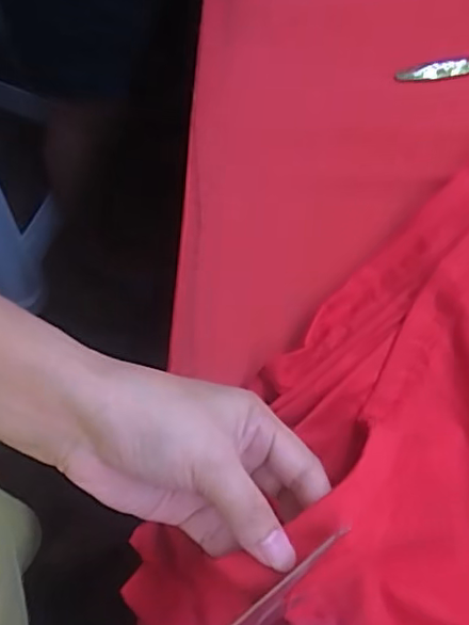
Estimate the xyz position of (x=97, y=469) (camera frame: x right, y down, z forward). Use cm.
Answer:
(-5.7, 6.7, 26.4)

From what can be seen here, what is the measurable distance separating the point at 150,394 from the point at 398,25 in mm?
417

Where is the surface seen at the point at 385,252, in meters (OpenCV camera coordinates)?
(0.102, -0.039, 0.432)

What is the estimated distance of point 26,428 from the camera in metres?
0.266

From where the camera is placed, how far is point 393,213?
0.454m

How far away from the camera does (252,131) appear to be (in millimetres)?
491

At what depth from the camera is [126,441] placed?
0.816 ft

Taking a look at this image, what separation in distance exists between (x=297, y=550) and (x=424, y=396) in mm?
149

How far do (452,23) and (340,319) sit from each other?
11.25 inches

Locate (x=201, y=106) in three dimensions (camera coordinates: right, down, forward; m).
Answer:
(-0.024, -0.155, 0.503)

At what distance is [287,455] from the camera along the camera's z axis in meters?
0.278

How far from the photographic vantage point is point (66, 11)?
73.2 cm

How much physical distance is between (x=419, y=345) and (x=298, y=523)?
0.162 metres

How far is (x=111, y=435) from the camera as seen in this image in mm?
250

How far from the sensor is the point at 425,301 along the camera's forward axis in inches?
15.47

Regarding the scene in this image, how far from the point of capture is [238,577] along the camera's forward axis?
26.7 centimetres

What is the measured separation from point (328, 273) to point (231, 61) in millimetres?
204

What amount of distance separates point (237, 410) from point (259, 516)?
0.046m
